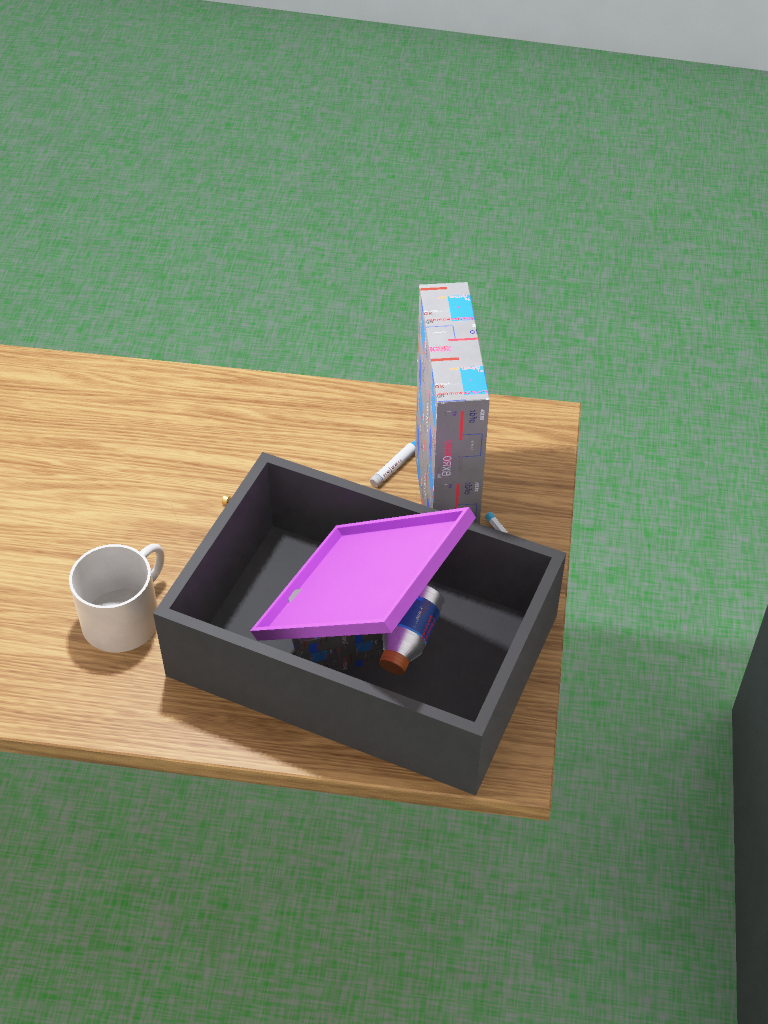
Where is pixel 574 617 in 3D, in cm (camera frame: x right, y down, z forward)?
(33.9, 18.8, 256.8)

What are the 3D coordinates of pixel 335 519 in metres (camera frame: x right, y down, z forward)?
(-0.058, 0.009, 1.725)

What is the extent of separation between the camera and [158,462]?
1861mm

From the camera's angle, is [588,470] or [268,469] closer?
[268,469]

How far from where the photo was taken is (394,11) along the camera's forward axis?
380.6 centimetres

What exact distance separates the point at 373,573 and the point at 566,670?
39.51 inches

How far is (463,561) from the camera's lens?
1679 millimetres

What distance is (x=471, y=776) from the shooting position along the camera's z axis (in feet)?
4.994

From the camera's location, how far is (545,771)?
1567mm

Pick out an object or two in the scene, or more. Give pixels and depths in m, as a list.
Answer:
- marker [393,465]: 1.841 m
- mug [115,585]: 1.715 m

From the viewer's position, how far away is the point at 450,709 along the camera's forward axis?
1.615 m

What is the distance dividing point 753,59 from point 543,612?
8.395ft

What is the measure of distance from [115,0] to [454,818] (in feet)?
8.547

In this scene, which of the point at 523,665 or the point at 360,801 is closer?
the point at 523,665

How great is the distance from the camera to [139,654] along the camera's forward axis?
1.666 meters

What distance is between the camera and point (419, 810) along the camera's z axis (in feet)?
7.606

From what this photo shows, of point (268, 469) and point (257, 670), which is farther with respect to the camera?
point (268, 469)

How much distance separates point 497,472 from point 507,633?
255 mm
